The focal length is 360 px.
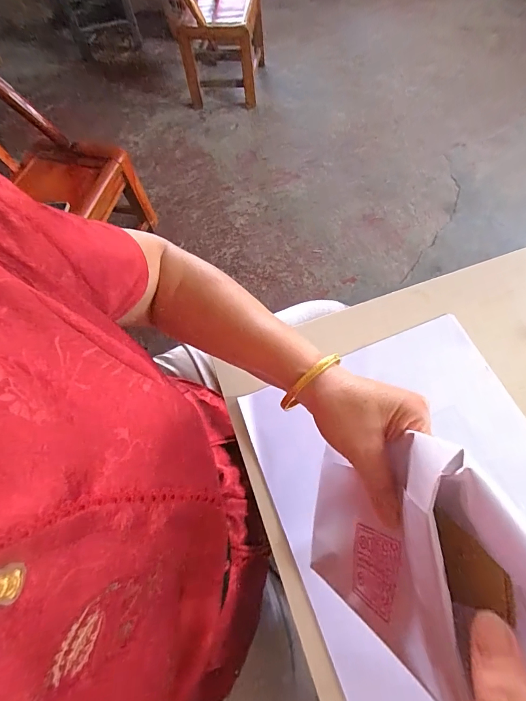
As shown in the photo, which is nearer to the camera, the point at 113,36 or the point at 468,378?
the point at 468,378

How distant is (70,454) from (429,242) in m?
1.377

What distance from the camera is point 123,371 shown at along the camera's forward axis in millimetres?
251

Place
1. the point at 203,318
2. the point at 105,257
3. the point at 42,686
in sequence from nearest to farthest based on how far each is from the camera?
1. the point at 42,686
2. the point at 105,257
3. the point at 203,318

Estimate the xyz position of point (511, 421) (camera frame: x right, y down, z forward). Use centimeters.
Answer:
(29.6, 8.2, 42.6)

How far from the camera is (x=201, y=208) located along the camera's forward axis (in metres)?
1.321

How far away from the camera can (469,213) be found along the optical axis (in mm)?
1403

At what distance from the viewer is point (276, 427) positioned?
427mm

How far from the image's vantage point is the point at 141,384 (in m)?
0.259

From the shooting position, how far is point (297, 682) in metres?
0.465

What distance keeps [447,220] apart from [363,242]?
0.352 metres

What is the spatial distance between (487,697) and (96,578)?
18.2cm

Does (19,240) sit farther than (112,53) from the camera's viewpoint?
No

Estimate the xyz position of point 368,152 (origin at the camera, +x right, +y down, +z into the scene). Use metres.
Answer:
(0.471, -0.882, 1.515)

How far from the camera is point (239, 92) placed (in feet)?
4.970

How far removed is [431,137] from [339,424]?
1.822m

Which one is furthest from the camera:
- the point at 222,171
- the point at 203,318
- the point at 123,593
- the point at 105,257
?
the point at 222,171

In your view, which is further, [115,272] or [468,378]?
[468,378]

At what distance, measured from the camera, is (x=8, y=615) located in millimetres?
168

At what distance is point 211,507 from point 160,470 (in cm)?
6.8

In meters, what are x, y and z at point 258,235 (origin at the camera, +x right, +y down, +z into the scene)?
(-0.013, -0.437, 1.332)

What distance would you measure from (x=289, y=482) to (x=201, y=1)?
70.32 inches

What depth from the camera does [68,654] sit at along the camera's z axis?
187 millimetres
